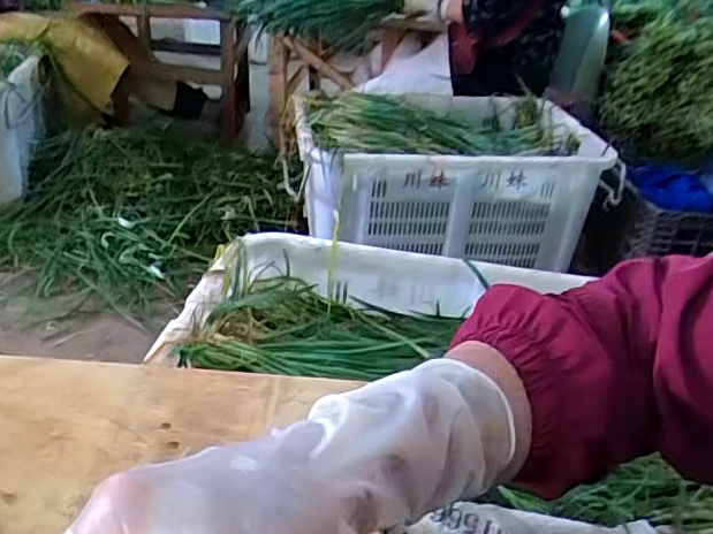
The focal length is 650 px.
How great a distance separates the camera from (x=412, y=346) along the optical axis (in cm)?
82.8

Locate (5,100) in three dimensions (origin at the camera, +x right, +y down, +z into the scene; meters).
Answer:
(-0.776, -0.368, 1.431)

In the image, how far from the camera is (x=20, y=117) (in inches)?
59.41

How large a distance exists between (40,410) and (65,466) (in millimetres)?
57

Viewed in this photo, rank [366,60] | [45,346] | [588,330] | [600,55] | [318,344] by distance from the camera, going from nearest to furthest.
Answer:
[588,330], [318,344], [45,346], [600,55], [366,60]

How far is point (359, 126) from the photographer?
1.348 m

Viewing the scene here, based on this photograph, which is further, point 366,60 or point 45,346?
point 366,60

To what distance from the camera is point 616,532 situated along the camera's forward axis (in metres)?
0.527

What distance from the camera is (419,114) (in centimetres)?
139.4

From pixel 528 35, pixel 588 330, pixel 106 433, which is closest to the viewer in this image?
pixel 588 330

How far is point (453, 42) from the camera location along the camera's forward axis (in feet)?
4.829

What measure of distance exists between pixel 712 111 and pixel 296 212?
986mm

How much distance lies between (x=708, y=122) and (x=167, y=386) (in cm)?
142.4

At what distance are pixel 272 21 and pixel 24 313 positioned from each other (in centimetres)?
84.4

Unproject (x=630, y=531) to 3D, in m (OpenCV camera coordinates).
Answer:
(0.222, 0.214, 0.525)

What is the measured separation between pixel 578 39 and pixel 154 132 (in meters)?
1.119

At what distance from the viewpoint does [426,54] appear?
1498mm

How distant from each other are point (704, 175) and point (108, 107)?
170.7cm

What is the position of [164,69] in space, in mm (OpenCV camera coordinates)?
(-560, -575, 1886)

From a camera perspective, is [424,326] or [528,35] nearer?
[424,326]

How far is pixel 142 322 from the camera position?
136.1 centimetres

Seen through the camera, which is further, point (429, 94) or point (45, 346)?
point (429, 94)

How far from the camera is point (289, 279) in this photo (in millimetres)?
955
